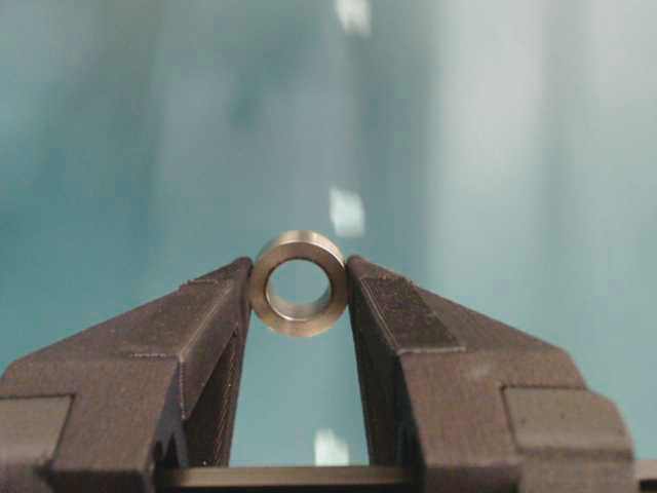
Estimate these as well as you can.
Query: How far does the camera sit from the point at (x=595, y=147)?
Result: 21.4 centimetres
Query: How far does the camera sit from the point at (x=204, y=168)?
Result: 20.1 centimetres
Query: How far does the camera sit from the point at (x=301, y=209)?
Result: 20.0 centimetres
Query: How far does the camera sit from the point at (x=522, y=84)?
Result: 21.8 centimetres
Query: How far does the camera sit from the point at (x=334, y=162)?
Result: 20.5 centimetres
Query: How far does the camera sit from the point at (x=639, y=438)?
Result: 18.6 centimetres
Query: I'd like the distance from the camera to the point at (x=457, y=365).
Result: 7.5 centimetres
